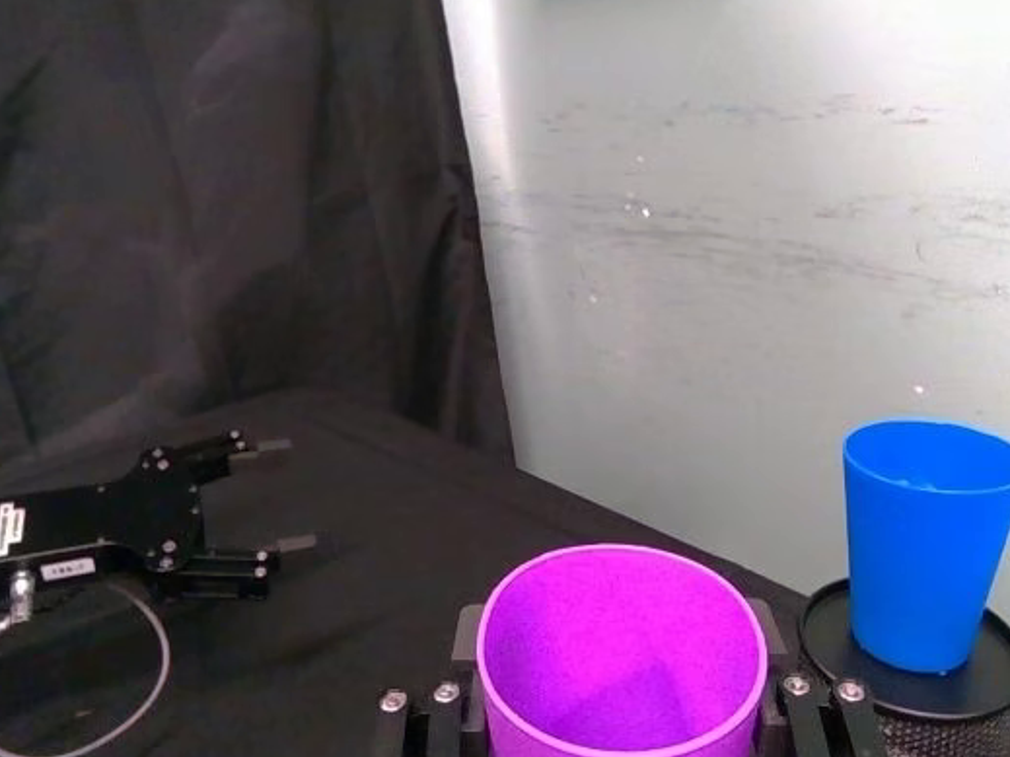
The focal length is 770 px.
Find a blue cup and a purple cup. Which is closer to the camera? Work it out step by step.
Blue cup: pixel (923, 530), depth ≈ 26.2 cm
Purple cup: pixel (621, 654), depth ≈ 16.8 cm
Depths: 16.8 < 26.2
Answer: purple cup
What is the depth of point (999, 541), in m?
0.266
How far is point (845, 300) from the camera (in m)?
0.733
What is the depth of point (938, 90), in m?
0.625
